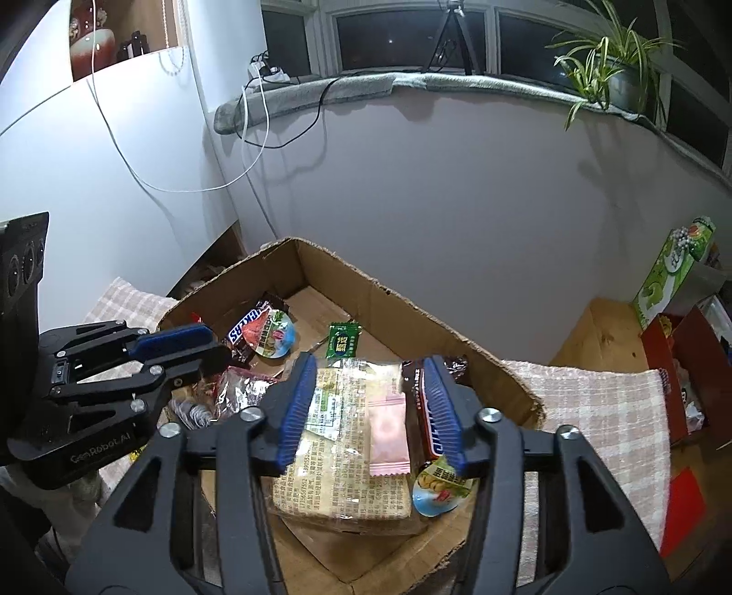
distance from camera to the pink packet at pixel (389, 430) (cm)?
Maybe 14.2 cm.
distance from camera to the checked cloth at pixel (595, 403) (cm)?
Maybe 16.4 cm.
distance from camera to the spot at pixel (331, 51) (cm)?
Maybe 88.6 cm.
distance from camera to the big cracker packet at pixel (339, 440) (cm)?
Maybe 14.6 cm.
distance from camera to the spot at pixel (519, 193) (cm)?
Maybe 44.7 cm.
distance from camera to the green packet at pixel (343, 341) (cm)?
Maybe 23.3 cm.
